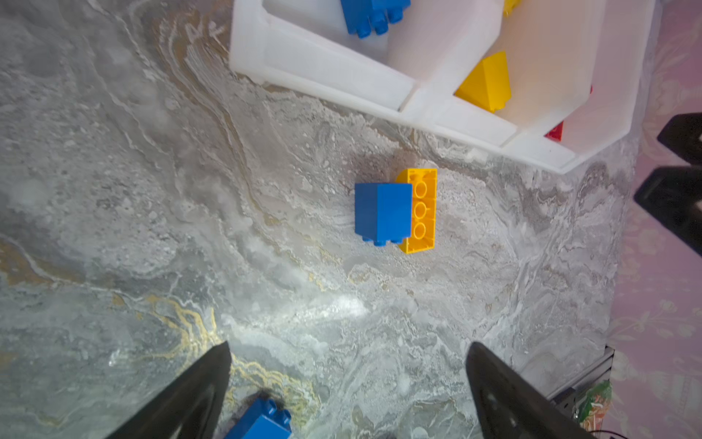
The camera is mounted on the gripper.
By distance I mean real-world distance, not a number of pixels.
Length of the straight line joining point (x=498, y=176) and point (x=155, y=398)? Answer in a sentence.
Taking depth into account, point (x=498, y=176) and point (x=155, y=398) are 12.8 inches apart.
What's the depth to point (x=257, y=361)? Answer in a sentence.
Measured from the camera, point (x=257, y=361) is 6.9 inches away.
Which sits further from the lens, point (x=494, y=80) or point (x=498, y=176)? Answer in a sentence.
In this photo, of point (x=498, y=176) and point (x=494, y=80), the more distant one is point (x=498, y=176).
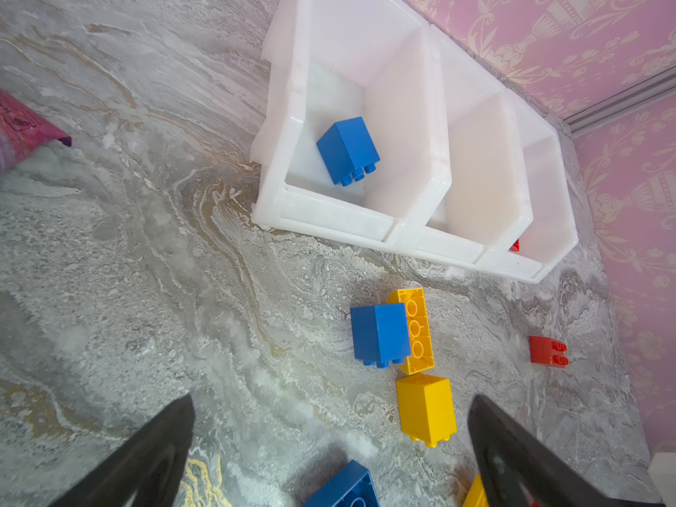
Length of the straight line joining point (x=313, y=418) and point (x=229, y=380)? Answer in a sentence.
Taking depth into account, point (x=313, y=418) and point (x=229, y=380) are 2.7 inches apart.
What's the depth to point (x=137, y=471)? Answer in a sentence.
Measured from the camera, point (x=137, y=471) is 2.7 inches away.
Which sits further from the lens, point (x=313, y=418) or point (x=550, y=17)? Answer in a sentence.
In this photo, of point (x=550, y=17) and point (x=313, y=418), the more distant one is point (x=550, y=17).
